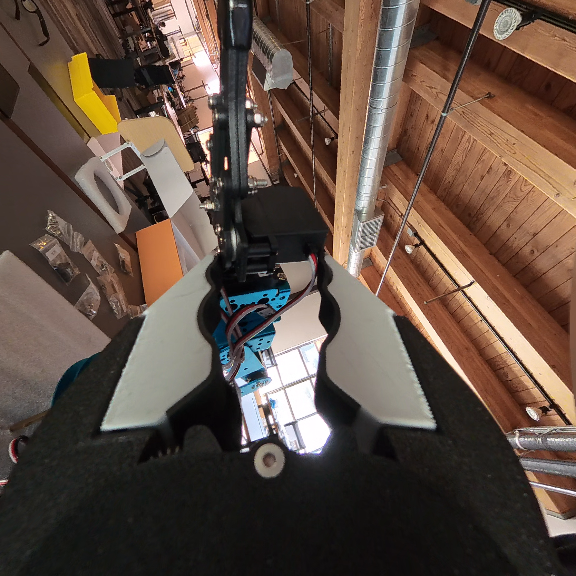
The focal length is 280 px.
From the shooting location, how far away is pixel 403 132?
10.667 ft

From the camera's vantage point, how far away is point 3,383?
22.3 cm

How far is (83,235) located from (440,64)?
2921 millimetres

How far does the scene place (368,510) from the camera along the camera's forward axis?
47mm

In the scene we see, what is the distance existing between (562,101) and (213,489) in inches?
107.78

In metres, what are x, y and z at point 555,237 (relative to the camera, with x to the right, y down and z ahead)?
(1.969, -0.386, 2.165)

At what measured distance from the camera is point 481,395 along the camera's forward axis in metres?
3.323

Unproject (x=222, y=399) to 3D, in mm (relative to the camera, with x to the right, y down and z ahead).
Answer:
(-19, 31, 78)

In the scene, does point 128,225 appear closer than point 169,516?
No

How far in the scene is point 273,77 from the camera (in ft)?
12.761

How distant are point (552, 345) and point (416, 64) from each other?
2544mm

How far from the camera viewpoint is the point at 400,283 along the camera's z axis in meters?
4.158

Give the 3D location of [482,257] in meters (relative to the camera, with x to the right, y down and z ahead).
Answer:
(1.847, -0.306, 2.759)

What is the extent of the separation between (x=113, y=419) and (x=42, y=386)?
0.286 m

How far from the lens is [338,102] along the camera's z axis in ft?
13.812

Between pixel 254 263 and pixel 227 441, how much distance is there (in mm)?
122

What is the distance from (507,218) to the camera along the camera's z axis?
2.475m

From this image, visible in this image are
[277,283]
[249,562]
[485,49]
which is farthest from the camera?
[485,49]

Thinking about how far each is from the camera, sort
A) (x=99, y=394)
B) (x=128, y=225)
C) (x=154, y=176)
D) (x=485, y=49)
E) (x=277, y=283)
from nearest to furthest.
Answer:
(x=99, y=394) < (x=277, y=283) < (x=128, y=225) < (x=154, y=176) < (x=485, y=49)

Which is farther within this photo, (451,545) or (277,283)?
(277,283)

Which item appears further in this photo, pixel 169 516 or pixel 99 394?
pixel 99 394

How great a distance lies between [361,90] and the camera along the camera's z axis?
2.697m
